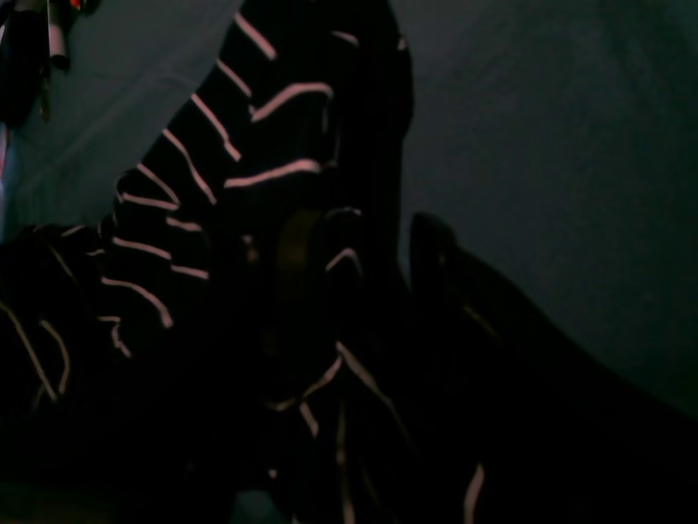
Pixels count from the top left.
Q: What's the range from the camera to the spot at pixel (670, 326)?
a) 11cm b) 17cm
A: a) 11cm
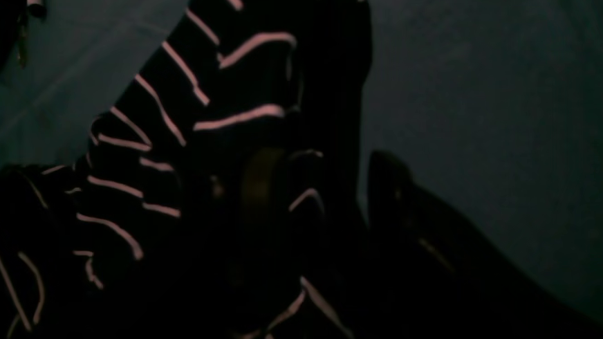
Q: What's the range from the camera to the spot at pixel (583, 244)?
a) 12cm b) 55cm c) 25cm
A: a) 12cm
